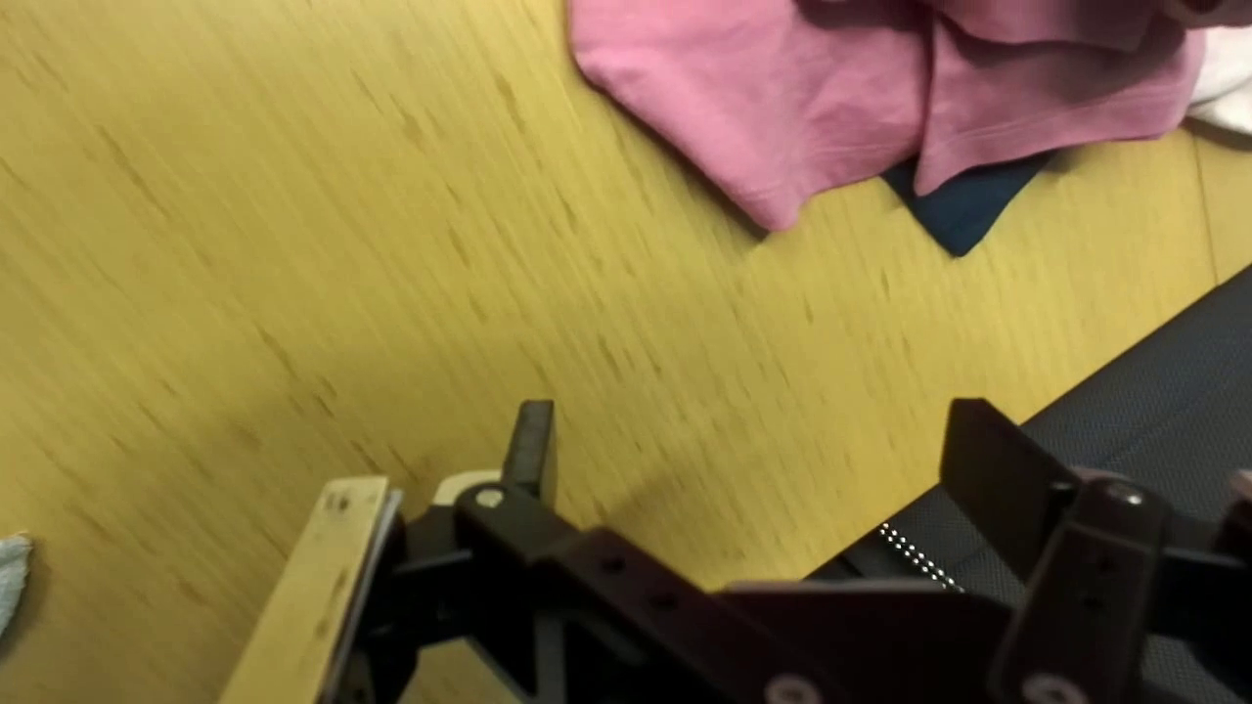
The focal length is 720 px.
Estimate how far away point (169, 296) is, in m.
0.213
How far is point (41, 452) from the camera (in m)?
0.216
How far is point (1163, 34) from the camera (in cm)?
22.0
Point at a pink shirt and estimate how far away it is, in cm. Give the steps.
Location: (797, 91)
Edge pixels: (636, 114), (1183, 114)
Size in pixels = 1183 − 636 = 547 px
Actual size ≈ 18.5 cm
Distance from the camera = focal length × actual size / size in pixels = 720 × 18.5 / 547 = 24.4 cm
